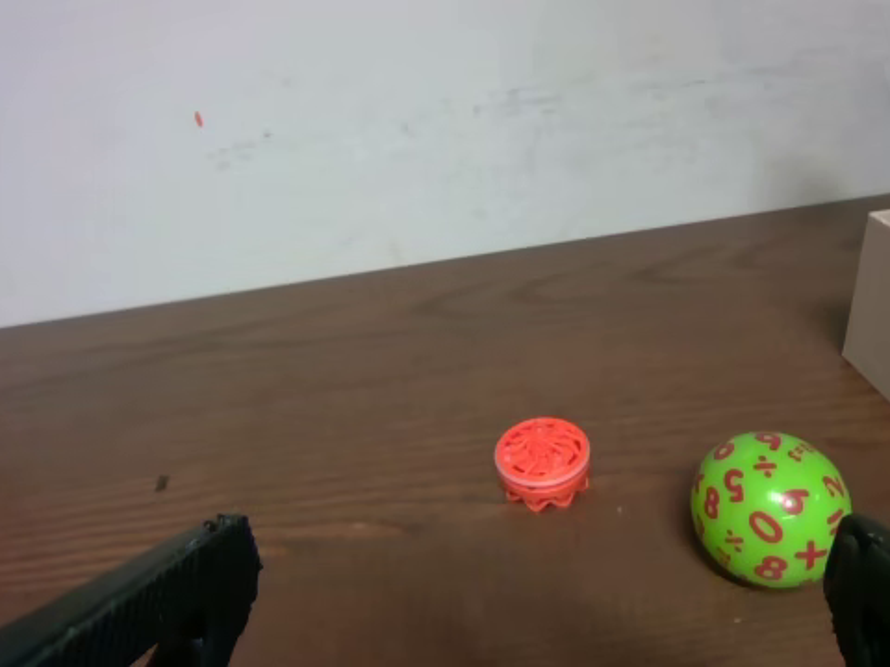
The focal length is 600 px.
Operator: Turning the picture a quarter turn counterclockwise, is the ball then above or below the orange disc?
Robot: above
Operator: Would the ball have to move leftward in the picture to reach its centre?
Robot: yes
